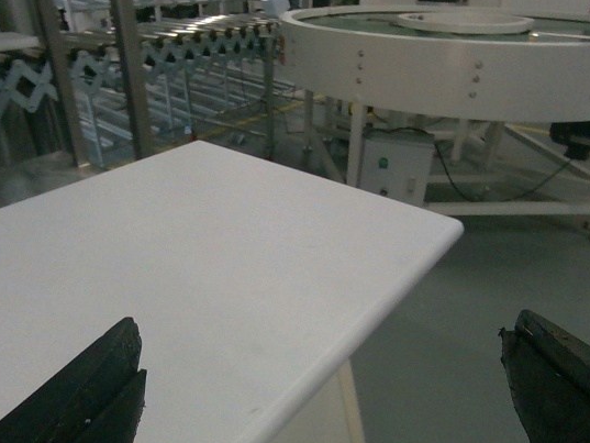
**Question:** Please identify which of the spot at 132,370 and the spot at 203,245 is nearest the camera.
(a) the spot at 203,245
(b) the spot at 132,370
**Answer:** (b) the spot at 132,370

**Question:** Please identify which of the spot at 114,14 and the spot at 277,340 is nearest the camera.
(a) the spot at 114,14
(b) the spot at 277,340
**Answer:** (b) the spot at 277,340

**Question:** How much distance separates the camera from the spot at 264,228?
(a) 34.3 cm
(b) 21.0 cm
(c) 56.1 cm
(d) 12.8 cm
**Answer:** (c) 56.1 cm

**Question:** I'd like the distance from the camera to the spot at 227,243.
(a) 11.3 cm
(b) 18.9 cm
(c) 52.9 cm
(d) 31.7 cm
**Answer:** (c) 52.9 cm

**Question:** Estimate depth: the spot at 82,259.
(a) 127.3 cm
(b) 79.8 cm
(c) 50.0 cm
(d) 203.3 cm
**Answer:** (c) 50.0 cm

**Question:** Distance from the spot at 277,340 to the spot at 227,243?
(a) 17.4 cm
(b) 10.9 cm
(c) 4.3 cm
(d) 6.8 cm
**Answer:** (a) 17.4 cm

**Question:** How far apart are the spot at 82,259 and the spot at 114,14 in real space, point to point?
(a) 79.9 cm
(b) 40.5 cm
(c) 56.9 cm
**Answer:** (a) 79.9 cm

